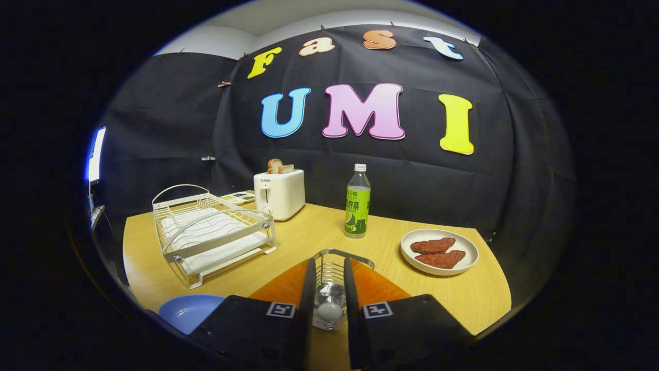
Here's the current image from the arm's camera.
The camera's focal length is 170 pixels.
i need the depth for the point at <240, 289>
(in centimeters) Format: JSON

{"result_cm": 20.7}

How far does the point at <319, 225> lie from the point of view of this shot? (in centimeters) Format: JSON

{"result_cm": 49.5}

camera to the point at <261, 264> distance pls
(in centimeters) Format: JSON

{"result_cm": 29.0}

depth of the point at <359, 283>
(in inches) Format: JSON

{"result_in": 3.9}

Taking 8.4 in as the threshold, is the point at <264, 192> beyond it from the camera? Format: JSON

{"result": true}

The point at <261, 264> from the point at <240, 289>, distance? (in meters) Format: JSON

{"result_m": 0.087}

